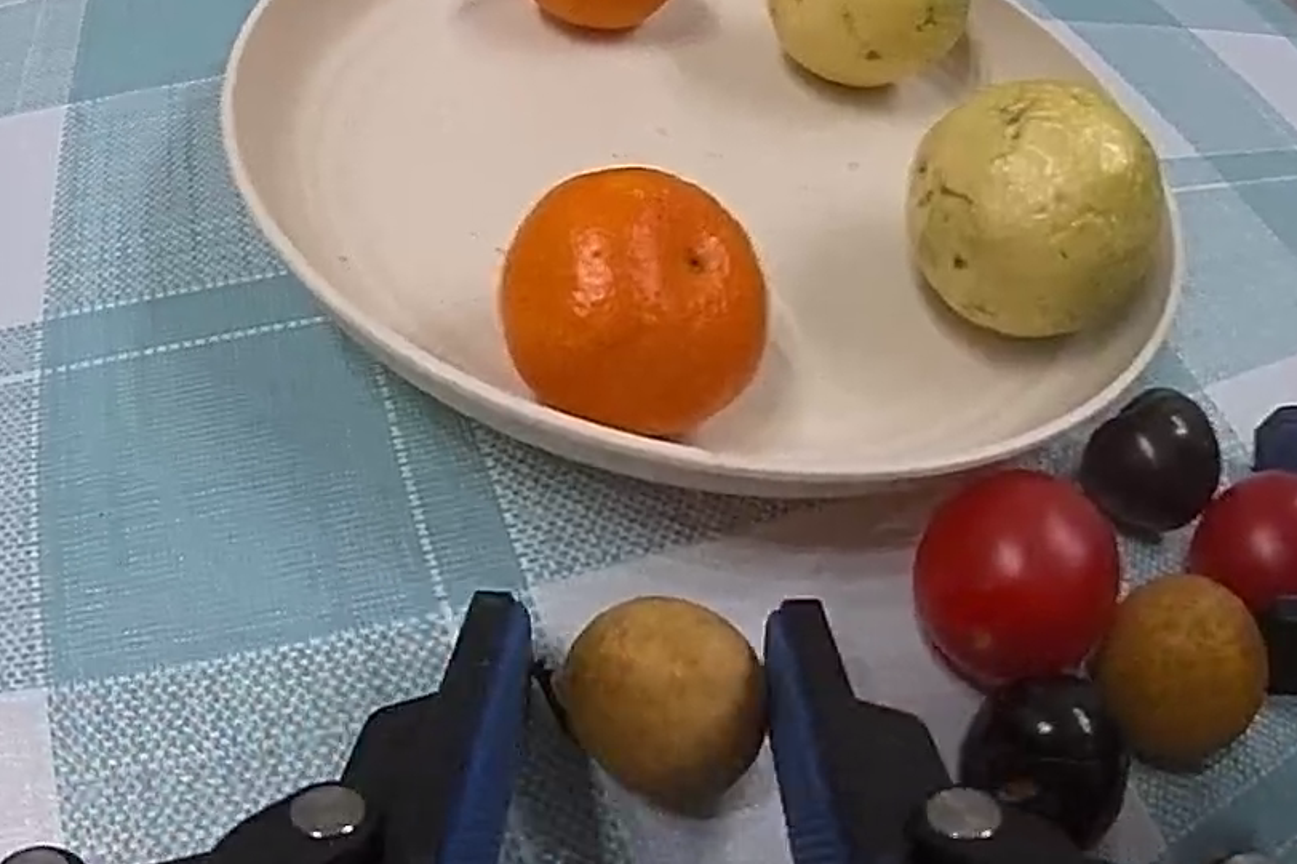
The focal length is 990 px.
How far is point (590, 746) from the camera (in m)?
0.113
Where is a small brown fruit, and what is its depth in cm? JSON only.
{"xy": [666, 708], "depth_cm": 10.8}
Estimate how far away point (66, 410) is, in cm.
14.6
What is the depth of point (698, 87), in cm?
22.3
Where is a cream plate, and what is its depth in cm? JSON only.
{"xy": [338, 168], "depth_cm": 18.4}
